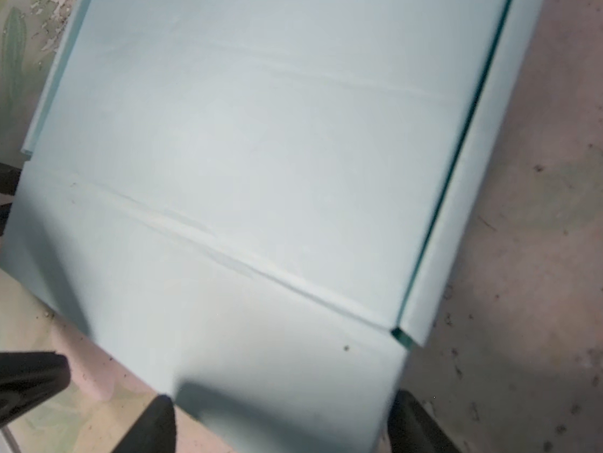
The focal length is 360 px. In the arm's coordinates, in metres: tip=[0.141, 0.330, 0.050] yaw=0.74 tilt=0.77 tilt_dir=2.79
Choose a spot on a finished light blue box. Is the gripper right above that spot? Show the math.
Finished light blue box: at (269, 115)
Where the gripper would land: (272, 412)
Gap right in the picture ~ 0.005 m
Gap up in the picture ~ 0.072 m
Picture right, in the arm's axes = (cos(yaw), sin(yaw)) = (cos(0.74), sin(0.74)) = (0.738, 0.674)
Picture up, in the arm's axes = (-sin(yaw), cos(yaw)) = (-0.674, 0.738)
Move = gap right * picture right + gap up * picture up = 0.005 * (0.738, 0.674) + 0.072 * (-0.674, 0.738) = (-0.045, 0.057) m
New position = tip + move = (0.141, 0.330) + (-0.045, 0.057) = (0.096, 0.387) m
Length of the move = sqrt((-0.045)**2 + 0.057**2) = 0.073 m
Lined up (within 0.02 m)? 0.073 >= 0.02, so no
